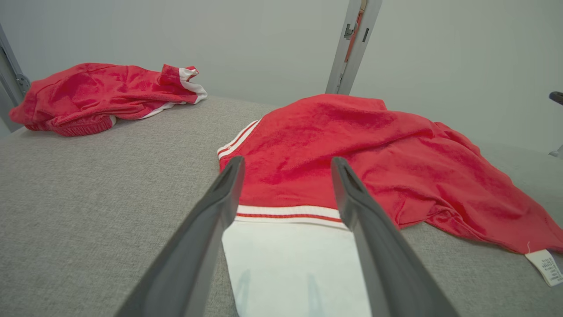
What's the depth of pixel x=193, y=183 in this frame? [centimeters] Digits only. 21.7
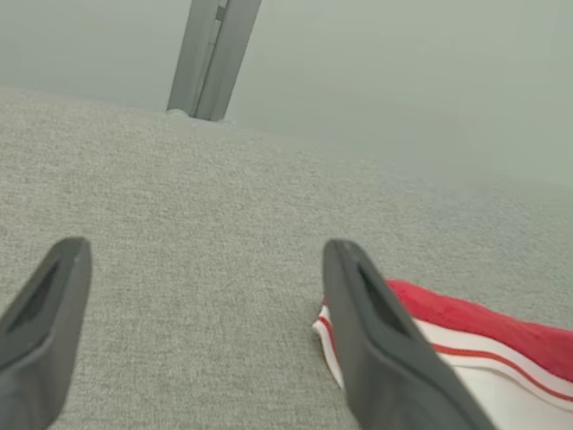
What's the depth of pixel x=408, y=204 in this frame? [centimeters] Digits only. 40.1
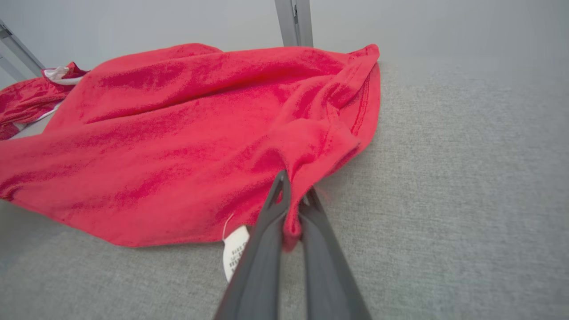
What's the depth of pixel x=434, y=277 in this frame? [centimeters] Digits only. 11.1
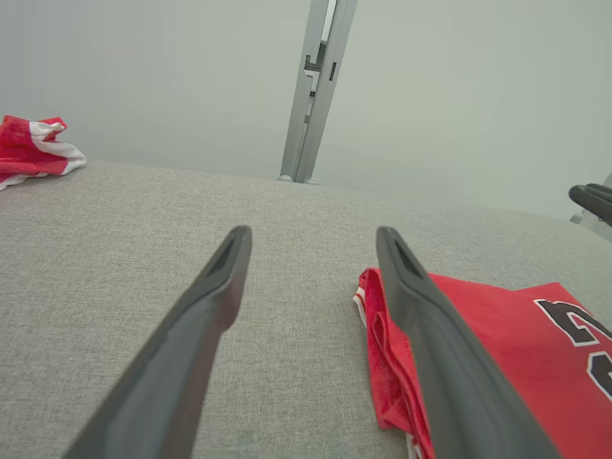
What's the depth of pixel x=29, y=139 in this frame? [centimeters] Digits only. 27.8
